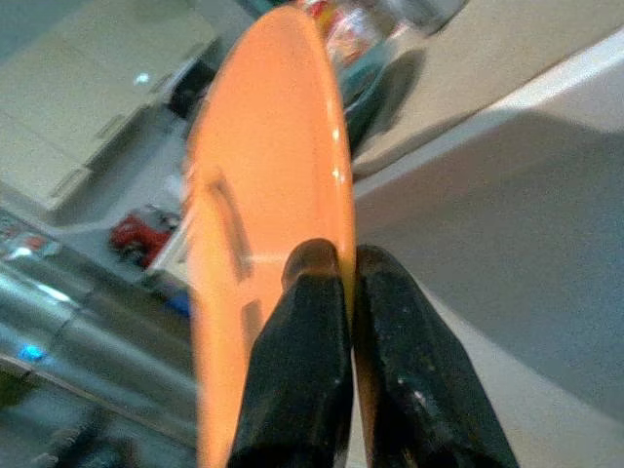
Can you tell me which is farther away, the spot at pixel column 218, row 179 or the spot at pixel column 358, row 293? Tell me briefly.

The spot at pixel column 218, row 179.

Which of the spot at pixel column 221, row 244 or the spot at pixel column 411, row 301 is the shorter distance from the camera? Tell me briefly.

The spot at pixel column 411, row 301, by the look of it.

Kindly provide the distance between the spot at pixel column 450, row 157 and the spot at pixel column 294, row 253. Tell me briefly.

I'd say 17 cm.

Give the depth of the spot at pixel column 294, row 253 relative to the camera. Tell me briefly.

That's 9 cm.

